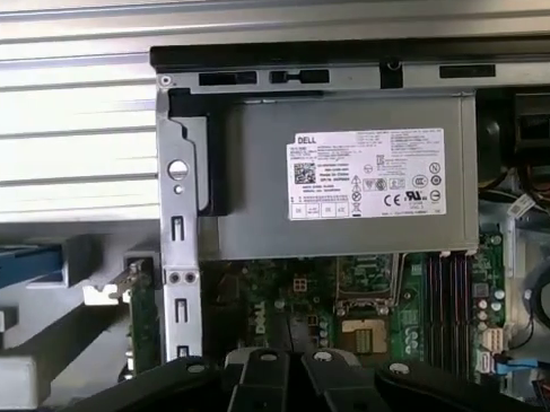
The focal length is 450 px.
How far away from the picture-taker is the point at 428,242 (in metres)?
0.224

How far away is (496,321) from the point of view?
37.4cm

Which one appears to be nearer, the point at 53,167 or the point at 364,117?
the point at 364,117

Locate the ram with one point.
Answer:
[446,314]

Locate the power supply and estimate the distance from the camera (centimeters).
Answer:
[345,182], 22.1 centimeters

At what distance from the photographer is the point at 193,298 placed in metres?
0.204

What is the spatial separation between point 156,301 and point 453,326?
0.238 m

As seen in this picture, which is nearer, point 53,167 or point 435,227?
point 435,227

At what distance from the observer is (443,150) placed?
22.3 cm

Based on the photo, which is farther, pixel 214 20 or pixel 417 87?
pixel 214 20

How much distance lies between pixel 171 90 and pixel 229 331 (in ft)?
0.691

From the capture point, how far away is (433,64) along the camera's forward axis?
0.692ft

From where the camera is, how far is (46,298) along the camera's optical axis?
0.363 metres

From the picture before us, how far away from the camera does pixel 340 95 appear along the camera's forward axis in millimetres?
216

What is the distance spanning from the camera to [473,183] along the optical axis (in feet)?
0.737

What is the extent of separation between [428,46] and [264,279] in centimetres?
22.0

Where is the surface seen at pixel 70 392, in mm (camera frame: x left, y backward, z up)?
(172, -366, -157)

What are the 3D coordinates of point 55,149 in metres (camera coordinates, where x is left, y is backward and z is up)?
(0.185, -0.367, 0.048)

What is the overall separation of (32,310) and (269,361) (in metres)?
0.323
